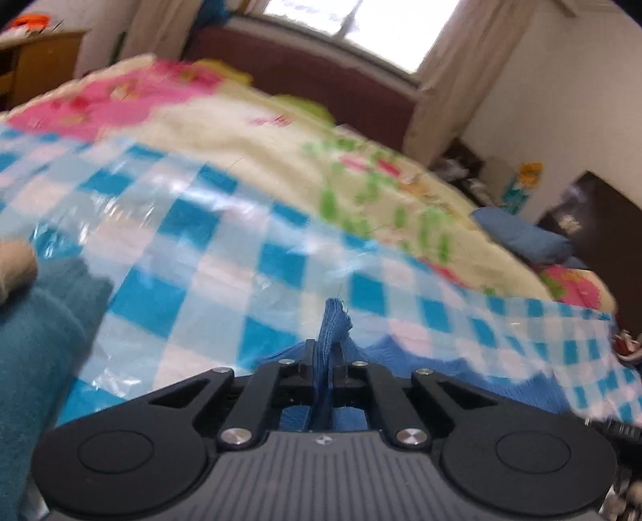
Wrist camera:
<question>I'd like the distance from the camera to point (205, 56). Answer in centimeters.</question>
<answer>141.9 cm.</answer>
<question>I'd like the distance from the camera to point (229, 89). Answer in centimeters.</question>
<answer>80.1 cm.</answer>
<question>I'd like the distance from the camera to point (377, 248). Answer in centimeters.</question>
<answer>44.9 cm.</answer>
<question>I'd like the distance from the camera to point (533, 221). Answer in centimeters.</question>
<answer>143.0 cm.</answer>
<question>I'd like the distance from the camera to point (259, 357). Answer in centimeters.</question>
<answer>23.4 cm.</answer>
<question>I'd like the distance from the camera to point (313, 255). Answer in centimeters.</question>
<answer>36.4 cm.</answer>
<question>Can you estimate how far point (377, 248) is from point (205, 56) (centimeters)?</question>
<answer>189.3 cm.</answer>
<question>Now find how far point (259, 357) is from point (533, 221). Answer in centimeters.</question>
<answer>180.8 cm.</answer>
